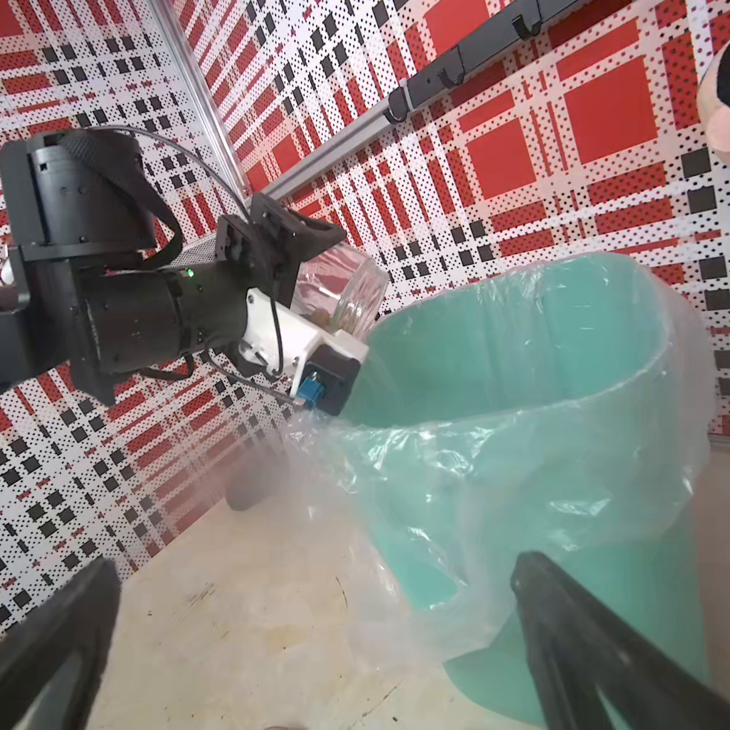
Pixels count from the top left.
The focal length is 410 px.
In this image, the depth of the teal bin located at (517, 434) is roughly eighteen centimetres.
Centering the tool tip on the teal bin located at (517, 434) calls for a sideways translation of nine centimetres right.
